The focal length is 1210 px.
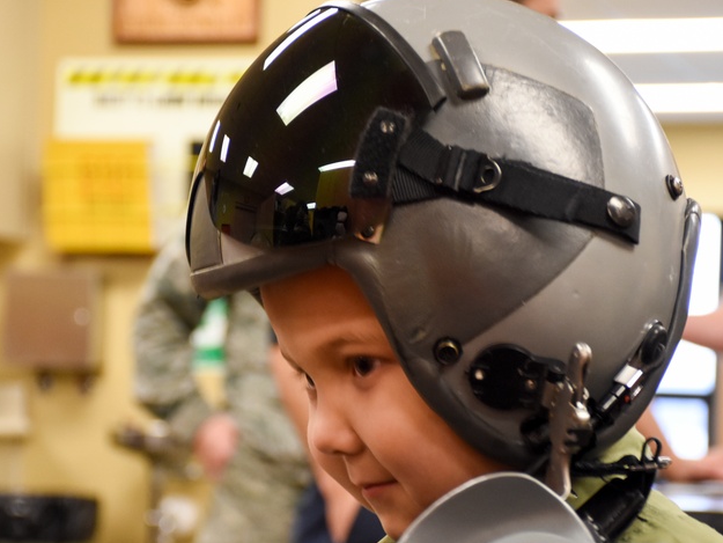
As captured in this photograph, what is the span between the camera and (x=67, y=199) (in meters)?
4.23

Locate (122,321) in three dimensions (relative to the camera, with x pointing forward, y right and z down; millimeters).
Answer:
(4274, -850, 176)

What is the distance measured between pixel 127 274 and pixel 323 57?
3.66 metres

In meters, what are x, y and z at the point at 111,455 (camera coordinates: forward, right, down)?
(4.23, -0.88, 0.65)

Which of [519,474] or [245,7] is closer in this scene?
[519,474]

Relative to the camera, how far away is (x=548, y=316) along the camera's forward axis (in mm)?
704

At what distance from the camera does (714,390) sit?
9.47m

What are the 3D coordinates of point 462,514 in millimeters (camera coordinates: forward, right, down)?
(602, 50, 121)

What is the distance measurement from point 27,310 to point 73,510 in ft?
2.47

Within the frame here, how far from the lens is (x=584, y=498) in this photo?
2.39 ft

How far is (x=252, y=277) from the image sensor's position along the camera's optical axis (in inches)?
29.5

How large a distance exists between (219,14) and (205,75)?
223 millimetres

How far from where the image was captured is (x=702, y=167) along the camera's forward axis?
31.0ft

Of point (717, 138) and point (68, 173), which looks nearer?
point (68, 173)

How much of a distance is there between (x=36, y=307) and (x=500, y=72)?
3696 millimetres

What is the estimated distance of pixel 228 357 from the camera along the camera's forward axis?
2661mm

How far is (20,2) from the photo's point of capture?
4.31m

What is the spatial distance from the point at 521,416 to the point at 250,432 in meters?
2.03

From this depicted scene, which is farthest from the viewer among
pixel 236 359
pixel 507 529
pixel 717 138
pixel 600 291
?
pixel 717 138

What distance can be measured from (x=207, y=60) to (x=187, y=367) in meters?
1.70

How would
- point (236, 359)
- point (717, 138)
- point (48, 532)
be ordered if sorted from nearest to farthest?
point (236, 359) < point (48, 532) < point (717, 138)

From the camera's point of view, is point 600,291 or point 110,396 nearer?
point 600,291

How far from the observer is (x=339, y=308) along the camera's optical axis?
2.42 ft
